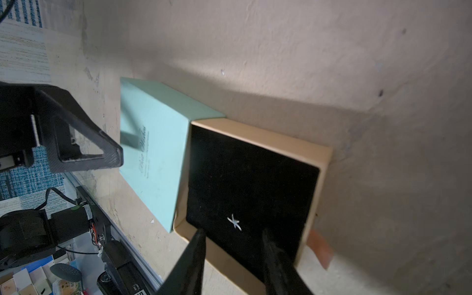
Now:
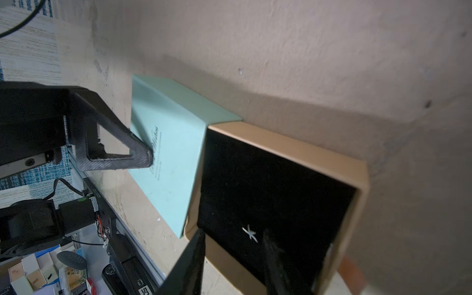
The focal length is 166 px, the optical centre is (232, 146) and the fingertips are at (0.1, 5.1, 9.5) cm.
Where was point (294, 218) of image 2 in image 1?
[273, 202]
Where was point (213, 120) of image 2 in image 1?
[197, 117]
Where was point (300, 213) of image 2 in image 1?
[277, 197]
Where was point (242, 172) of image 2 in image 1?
[225, 164]
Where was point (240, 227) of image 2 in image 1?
[225, 217]
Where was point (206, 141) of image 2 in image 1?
[190, 136]
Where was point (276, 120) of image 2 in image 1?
[256, 115]
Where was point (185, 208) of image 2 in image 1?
[173, 202]
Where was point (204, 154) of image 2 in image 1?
[189, 149]
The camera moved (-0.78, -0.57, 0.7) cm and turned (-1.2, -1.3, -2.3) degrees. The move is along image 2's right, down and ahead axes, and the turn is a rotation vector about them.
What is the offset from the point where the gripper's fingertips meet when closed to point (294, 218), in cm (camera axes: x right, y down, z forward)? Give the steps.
Match in image 1: (273, 202)
Lens distortion: small
Corrected for the turn = (273, 202) rotated by (1.2, 1.3, 2.3) degrees = (275, 200)
Parallax in x = 275 - 294 = -19 px
Pixels from centre = 275 - 232 = 43 px
Depth = (focal length * move right - pixels from centre * move ahead) / parallax = (166 * (-0.78) - 43 * 0.7) / (-19) = (-129.48 - 30.1) / (-19) = -159.58 / (-19) = 8.4 cm
Right of the camera ~ 3.1 cm
Down from the camera ~ 3.4 cm
From the fingertips = (right, down, depth) - fingertips = (3.1, 3.4, 8.4) - (0.1, 5.1, 9.5) = (3.0, -1.7, -1.1) cm
Between the fingers? no
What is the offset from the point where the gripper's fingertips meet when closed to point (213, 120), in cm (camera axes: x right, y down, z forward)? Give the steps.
Match in image 1: (197, 117)
Lens distortion: small
Corrected for the turn = (197, 117) rotated by (1.2, 1.3, 2.3) degrees = (202, 112)
Parallax in x = 202 - 213 = -11 px
Pixels from centre = 202 - 232 = -30 px
Depth = (focal length * move right - pixels from centre * move ahead) / parallax = (166 * (-0.78) - (-30) * 0.7) / (-11) = (-129.48 - (-21)) / (-11) = -108.48 / (-11) = 9.9 cm
Right of the camera = (x - centre x) * depth / focal length = (213 - 232) * 9.9 / 166 = -1.1 cm
Down from the camera = (y - centre y) * depth / focal length = (120 - 146) * 9.9 / 166 = -1.6 cm
From the fingertips = (right, down, depth) - fingertips = (-1.1, -1.6, 9.9) - (0.1, 5.1, 9.5) = (-1.2, -6.7, 0.4) cm
Between the fingers? no
